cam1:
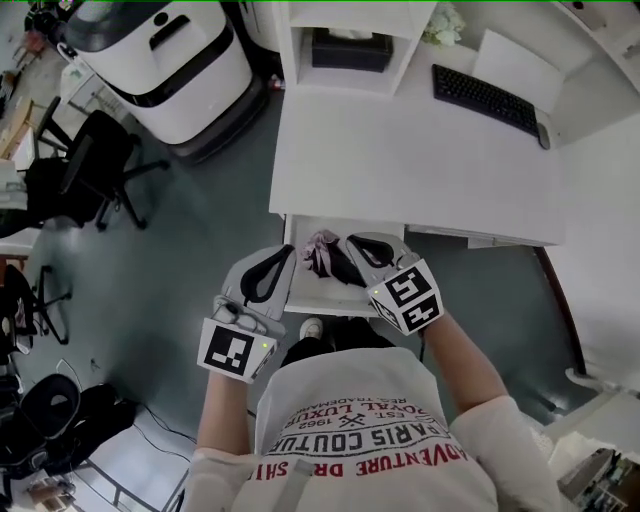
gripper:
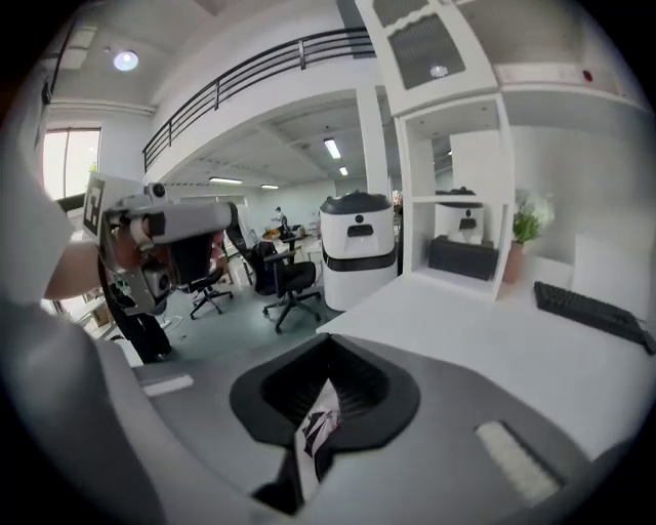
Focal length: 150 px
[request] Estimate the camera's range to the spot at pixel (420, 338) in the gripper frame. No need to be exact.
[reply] Roughly 26 cm.
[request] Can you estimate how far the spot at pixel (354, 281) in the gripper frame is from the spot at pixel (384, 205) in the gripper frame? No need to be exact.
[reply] Roughly 54 cm.
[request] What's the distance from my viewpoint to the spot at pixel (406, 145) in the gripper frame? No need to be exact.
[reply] Roughly 35 cm.
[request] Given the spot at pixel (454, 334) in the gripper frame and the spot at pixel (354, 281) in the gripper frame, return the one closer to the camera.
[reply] The spot at pixel (454, 334) in the gripper frame.
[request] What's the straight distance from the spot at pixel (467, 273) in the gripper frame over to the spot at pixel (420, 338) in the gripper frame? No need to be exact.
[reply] Roughly 30 cm.
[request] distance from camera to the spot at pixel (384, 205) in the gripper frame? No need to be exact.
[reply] Roughly 93 cm.
